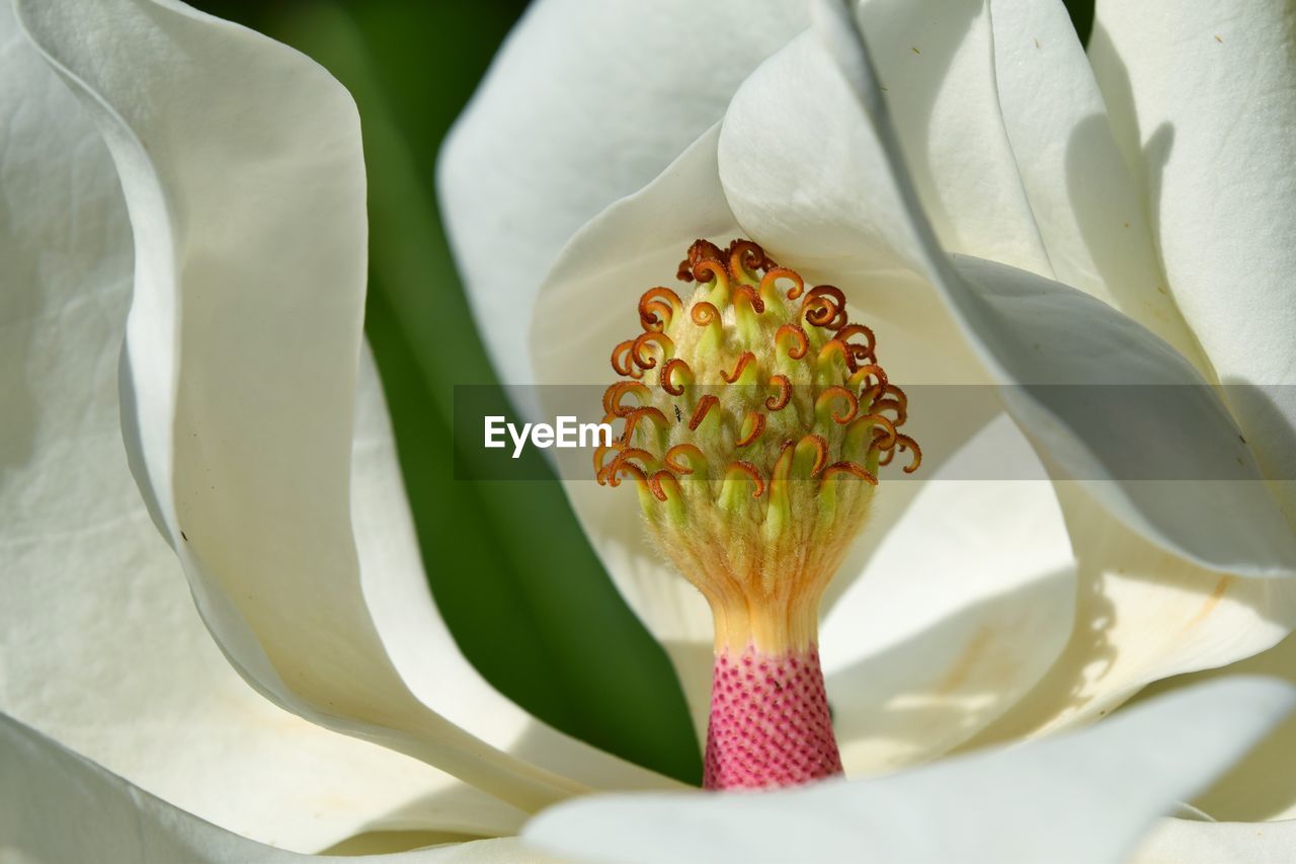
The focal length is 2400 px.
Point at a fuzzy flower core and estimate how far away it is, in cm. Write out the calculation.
Pixel: (753, 439)
Opposite edges: (730, 244), (777, 649)
Apparent span = sqrt((777 - 730)^2 + (649 - 244)^2) = 408 px
Physical span ≈ 3.1 cm
Distance from the camera = focal length * physical span / apparent span = 2400 * 3.1 / 408 = 18.2 cm
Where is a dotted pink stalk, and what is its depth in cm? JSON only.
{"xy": [768, 721], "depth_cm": 18.1}
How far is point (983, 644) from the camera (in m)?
0.208
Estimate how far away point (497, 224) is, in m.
0.224
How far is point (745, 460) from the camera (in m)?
0.180
